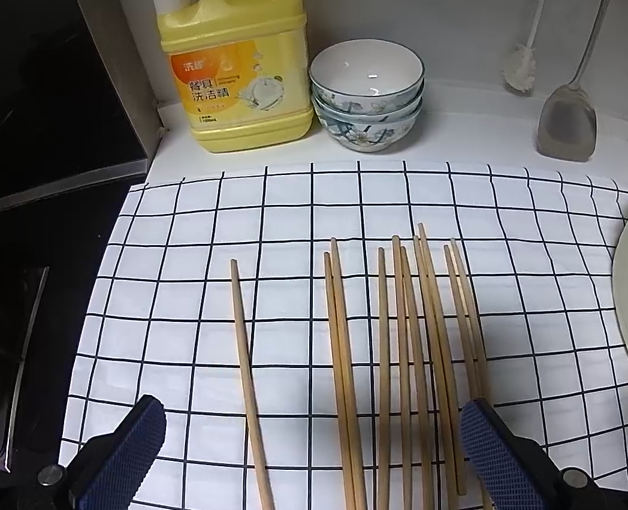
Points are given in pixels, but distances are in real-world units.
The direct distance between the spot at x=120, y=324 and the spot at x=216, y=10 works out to 12 inches.
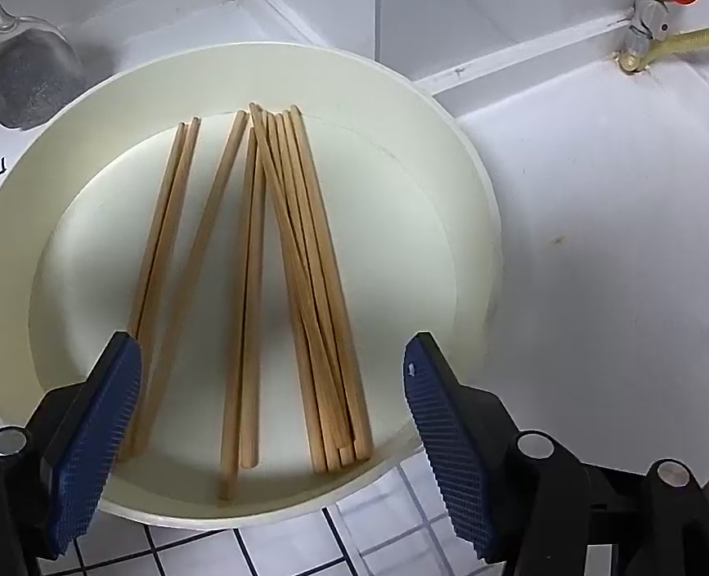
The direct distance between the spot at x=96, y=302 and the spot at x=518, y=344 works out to 10 inches.
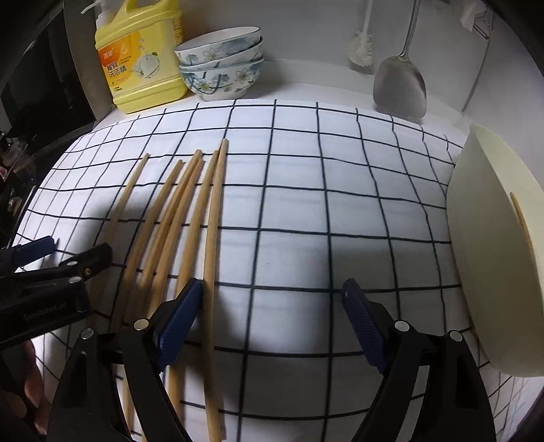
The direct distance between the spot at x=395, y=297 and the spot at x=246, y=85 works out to 11 inches.
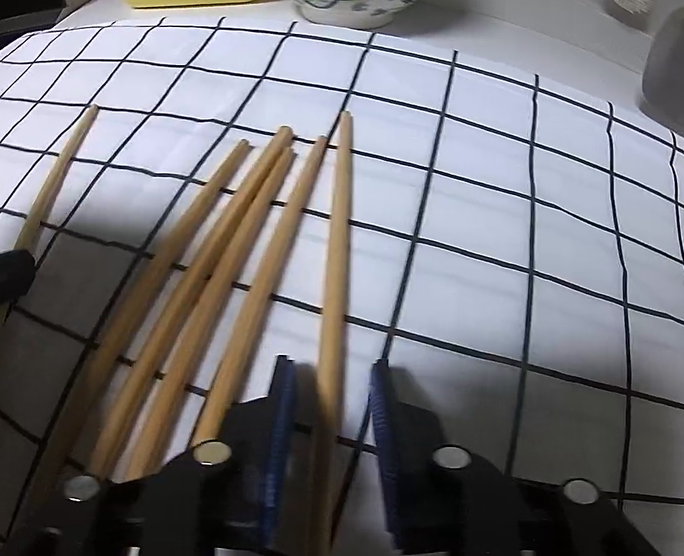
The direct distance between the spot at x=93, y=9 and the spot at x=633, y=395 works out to 19 inches.
